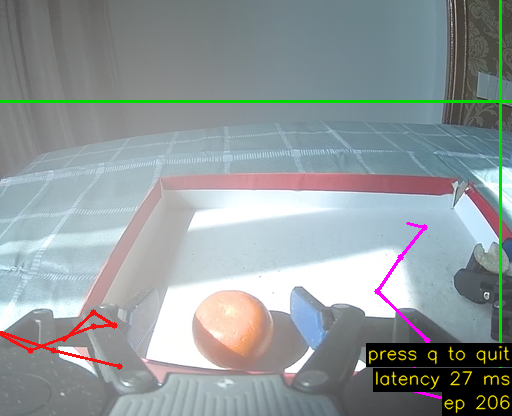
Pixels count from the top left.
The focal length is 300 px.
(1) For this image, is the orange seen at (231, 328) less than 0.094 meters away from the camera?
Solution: No.
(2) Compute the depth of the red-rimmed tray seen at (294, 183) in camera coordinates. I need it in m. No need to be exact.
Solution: 0.28 meters.
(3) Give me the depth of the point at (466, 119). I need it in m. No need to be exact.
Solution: 0.83 meters.
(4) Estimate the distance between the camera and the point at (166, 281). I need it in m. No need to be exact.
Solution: 0.21 meters.
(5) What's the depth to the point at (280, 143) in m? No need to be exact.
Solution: 0.45 meters.
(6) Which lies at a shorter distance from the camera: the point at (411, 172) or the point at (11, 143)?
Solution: The point at (411, 172).
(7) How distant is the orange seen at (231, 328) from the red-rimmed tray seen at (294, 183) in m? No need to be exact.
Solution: 0.17 meters.
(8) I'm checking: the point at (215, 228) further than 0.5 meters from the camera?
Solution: No.
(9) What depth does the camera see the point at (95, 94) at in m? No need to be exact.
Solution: 0.96 meters.
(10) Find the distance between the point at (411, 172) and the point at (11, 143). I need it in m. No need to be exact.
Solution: 0.86 meters.
